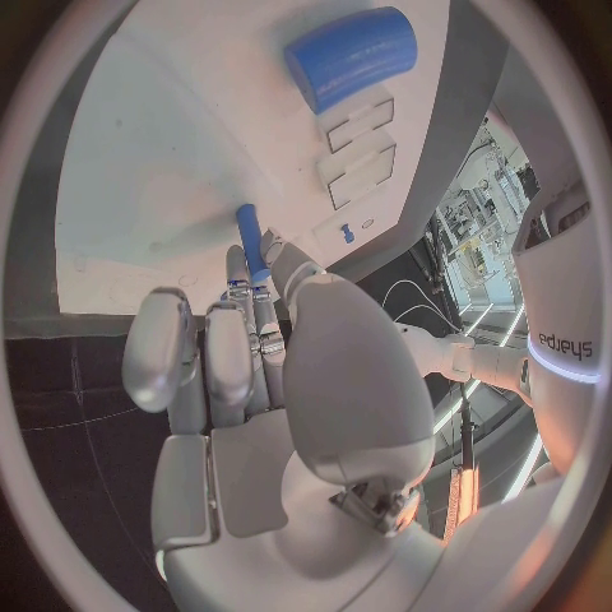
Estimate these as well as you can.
estimated depth of the small blue peg near (249, 241): 12.4 centimeters
estimated depth of the spot at pixel (176, 277): 17.0 centimeters
estimated depth of the spot at pixel (250, 235): 12.4 centimeters
estimated depth of the spot at pixel (398, 301): 70.4 centimeters
estimated depth of the spot at pixel (179, 211): 10.5 centimeters
estimated depth of the spot at pixel (399, 296): 70.3 centimeters
the spot at pixel (406, 139) camera distance: 12.6 centimeters
